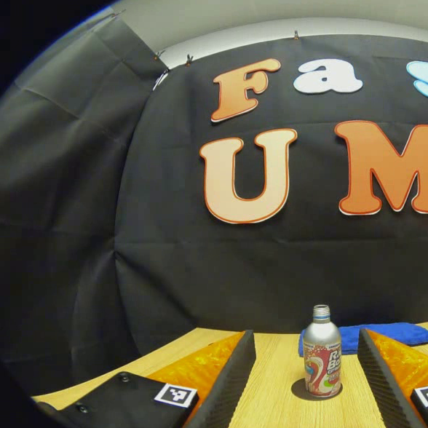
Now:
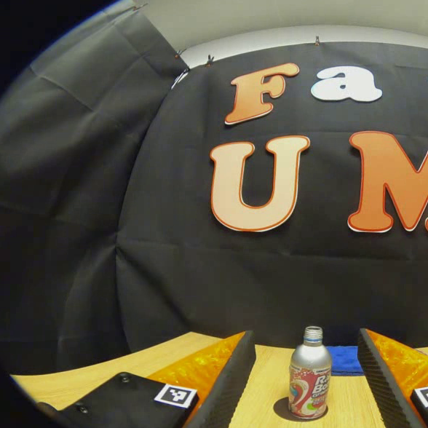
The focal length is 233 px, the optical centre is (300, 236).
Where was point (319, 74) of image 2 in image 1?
[300, 68]
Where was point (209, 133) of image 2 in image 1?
[197, 132]
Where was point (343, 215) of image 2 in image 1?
[334, 201]
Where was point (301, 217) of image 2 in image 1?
[294, 206]
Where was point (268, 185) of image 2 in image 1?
[259, 178]
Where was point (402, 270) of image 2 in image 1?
[394, 249]
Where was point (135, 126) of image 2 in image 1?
[121, 130]
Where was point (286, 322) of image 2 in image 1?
[289, 309]
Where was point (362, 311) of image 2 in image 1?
[360, 292]
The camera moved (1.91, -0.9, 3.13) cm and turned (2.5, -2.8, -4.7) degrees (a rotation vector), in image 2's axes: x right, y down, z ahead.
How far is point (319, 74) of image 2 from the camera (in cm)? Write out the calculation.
In image 1: (300, 68)
Lens distortion: too large to triangulate
Estimated depth: about 65.1 cm
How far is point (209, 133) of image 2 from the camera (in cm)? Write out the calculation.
In image 1: (197, 132)
Lens distortion: too large to triangulate
Estimated depth: about 72.2 cm
